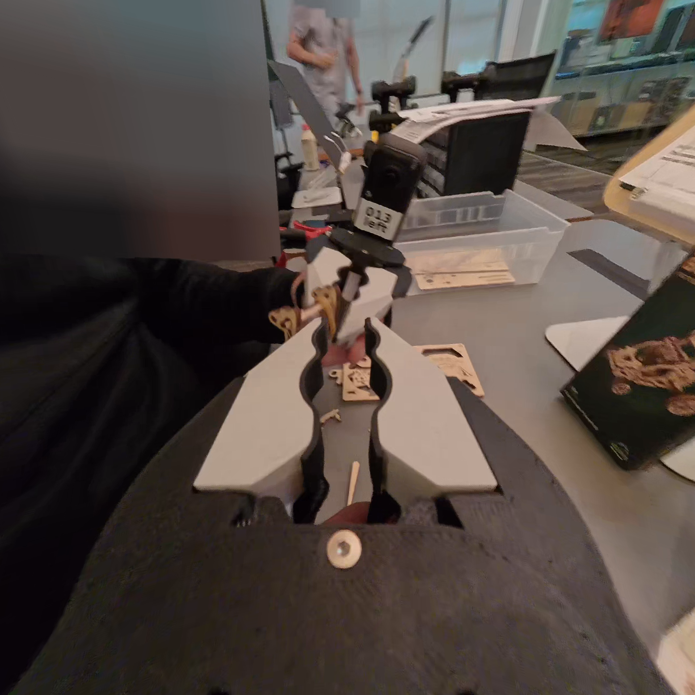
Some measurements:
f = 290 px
nearer the camera? the spot at [614, 147] or the spot at [39, 385]
Pretty sure it's the spot at [39, 385].
Which sits closer to the camera, the spot at [655, 59] or the spot at [206, 567], in this frame?
the spot at [206, 567]
Estimate how far from the lens the spot at [612, 153] is.
I'd say 3.57 meters.
Which is the closer of the two, the spot at [581, 175] or the spot at [13, 593]?
I'd say the spot at [13, 593].
Between the spot at [612, 153] and the spot at [655, 59], what's the distance?
Just about 1.24 meters.
Can you measure the spot at [206, 567] to the spot at [581, 175]?
Somewhere around 4.39 meters.
how far is the spot at [13, 593] from the spot at [39, 385] in real life
Around 0.12 meters, point to point.
